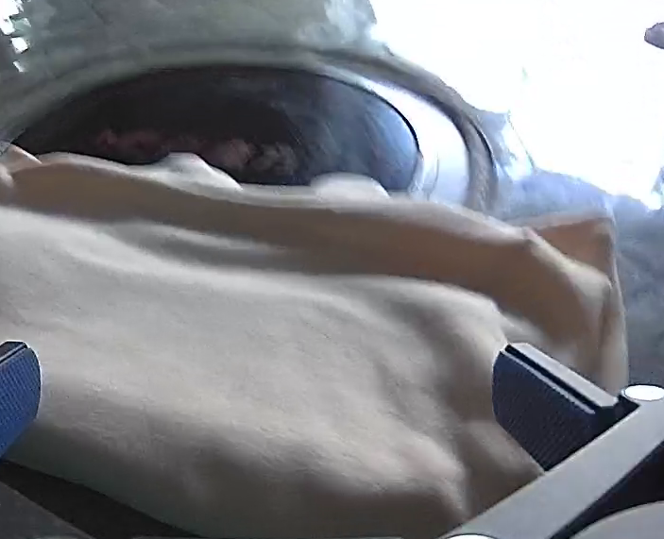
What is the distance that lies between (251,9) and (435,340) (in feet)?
1.29

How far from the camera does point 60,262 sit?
0.23m

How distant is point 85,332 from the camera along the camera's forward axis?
201 mm

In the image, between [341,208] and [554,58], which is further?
[554,58]

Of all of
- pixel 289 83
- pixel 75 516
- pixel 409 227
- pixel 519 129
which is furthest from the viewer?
pixel 289 83

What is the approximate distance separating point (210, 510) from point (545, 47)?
15.53 inches

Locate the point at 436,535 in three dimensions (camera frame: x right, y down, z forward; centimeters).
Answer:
(2.4, 6.0, 14.9)

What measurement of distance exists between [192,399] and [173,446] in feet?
0.05

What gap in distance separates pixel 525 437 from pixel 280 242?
0.499ft

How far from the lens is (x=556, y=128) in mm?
356

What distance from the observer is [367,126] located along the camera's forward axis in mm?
366

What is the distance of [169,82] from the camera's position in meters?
0.41

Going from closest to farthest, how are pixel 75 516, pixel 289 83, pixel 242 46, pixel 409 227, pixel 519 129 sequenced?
pixel 75 516, pixel 409 227, pixel 519 129, pixel 289 83, pixel 242 46

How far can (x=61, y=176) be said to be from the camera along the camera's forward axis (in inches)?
10.98

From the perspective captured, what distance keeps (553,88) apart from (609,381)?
0.24m

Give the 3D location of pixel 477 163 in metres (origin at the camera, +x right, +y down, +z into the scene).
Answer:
(0.070, -0.049, 0.329)

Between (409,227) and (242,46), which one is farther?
(242,46)

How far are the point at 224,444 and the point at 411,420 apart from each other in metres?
0.05

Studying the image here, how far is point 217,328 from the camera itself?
0.686 ft

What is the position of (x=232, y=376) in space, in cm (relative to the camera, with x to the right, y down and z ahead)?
(-2.7, 2.9, 19.0)

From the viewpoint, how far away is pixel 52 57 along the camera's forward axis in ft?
1.48

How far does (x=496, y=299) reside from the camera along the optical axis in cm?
22.4

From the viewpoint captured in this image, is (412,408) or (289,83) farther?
(289,83)
